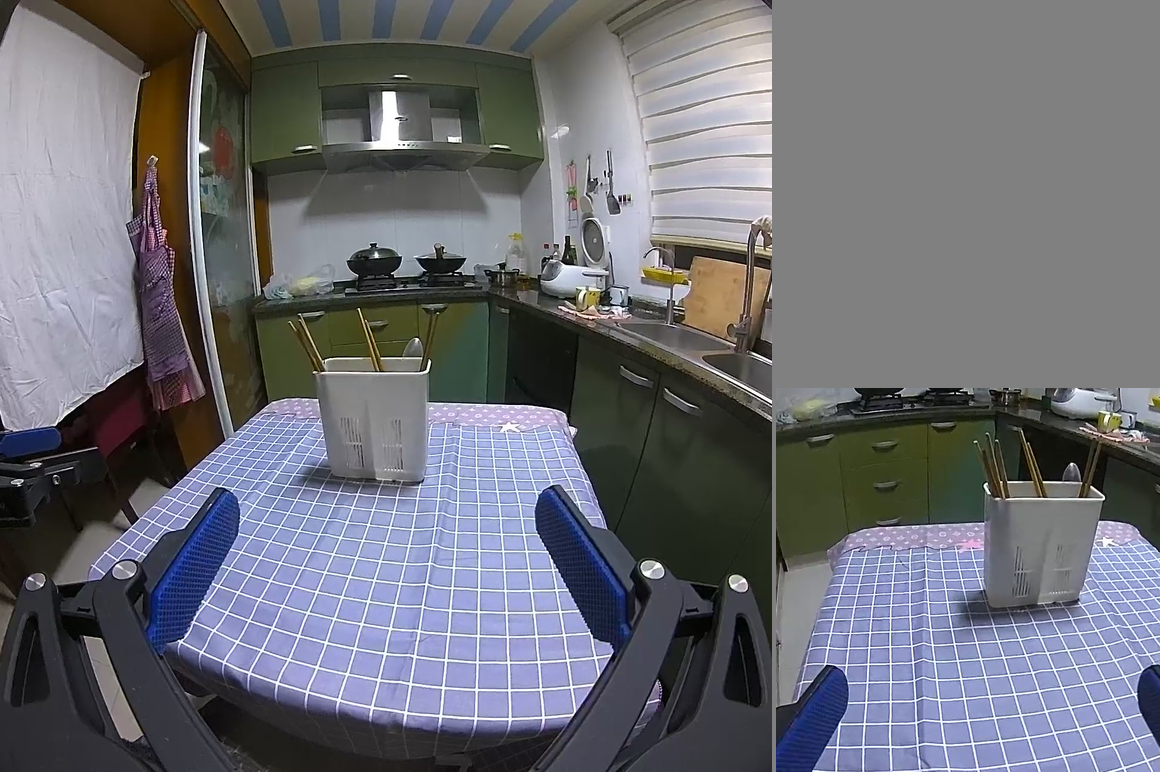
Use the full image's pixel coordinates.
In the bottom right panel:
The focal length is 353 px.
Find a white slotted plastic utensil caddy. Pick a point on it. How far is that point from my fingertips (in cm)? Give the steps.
Where the fingertips would meet: pixel (990, 664), depth ≈ 13.1 cm
White slotted plastic utensil caddy: pixel (1044, 543), depth ≈ 43.7 cm
Ahead = object depth - fingertip depth = 43.7 - 13.1 = 30.6 cm
Right of the fingertips ≈ 6.7 cm
Down from the fingertips ≈ -7.1 cm
Distance = √(ahead² + right² + down²) = √(30.6² + 6.7² + (-7.1)²) = 32.1 cm
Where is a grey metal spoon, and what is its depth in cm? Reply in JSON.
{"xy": [1071, 473], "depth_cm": 45.9}
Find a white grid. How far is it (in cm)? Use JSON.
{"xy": [995, 712], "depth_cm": 33.9}
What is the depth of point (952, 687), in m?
0.364
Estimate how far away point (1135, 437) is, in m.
1.296
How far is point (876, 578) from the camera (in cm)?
52.9
